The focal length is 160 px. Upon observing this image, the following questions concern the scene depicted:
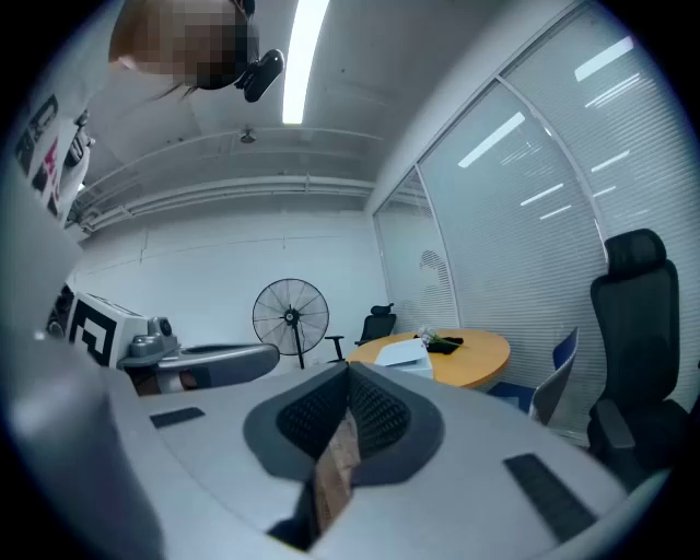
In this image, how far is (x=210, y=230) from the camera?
6.669ft

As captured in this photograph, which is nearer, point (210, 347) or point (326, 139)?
point (210, 347)

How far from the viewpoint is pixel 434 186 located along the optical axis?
1335 millimetres

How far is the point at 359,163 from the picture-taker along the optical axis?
8.710 ft

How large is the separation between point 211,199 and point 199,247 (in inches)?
29.66

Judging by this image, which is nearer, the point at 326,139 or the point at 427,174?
the point at 427,174

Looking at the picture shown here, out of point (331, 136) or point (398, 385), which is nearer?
point (398, 385)

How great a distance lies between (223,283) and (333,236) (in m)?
1.785

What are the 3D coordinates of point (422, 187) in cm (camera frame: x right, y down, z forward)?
(73.4, -97.3, 148.8)

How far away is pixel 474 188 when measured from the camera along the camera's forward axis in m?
0.976

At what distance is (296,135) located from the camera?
6.459 feet

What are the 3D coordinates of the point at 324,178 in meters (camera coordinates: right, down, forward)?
(-0.384, -1.433, 2.057)

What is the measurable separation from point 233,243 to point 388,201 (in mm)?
2343

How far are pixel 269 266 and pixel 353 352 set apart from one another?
1.762m

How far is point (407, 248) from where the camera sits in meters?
1.883

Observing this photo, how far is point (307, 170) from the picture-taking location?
239.7 centimetres

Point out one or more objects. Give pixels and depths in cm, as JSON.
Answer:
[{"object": "folder", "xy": [405, 352], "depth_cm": 79.5}]

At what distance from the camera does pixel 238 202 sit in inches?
87.90
